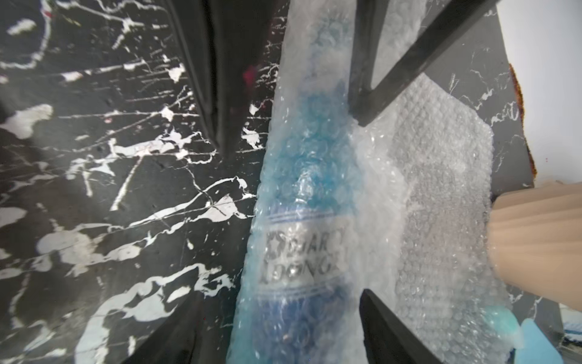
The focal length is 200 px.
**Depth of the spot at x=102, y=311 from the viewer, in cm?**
10.3 centimeters

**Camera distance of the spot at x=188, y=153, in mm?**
121 millimeters

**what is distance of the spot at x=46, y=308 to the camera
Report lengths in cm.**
9.5 centimeters

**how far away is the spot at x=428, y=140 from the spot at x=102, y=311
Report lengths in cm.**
29.1 centimeters

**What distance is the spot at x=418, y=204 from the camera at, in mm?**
206 millimeters

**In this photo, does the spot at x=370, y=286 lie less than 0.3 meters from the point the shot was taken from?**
yes

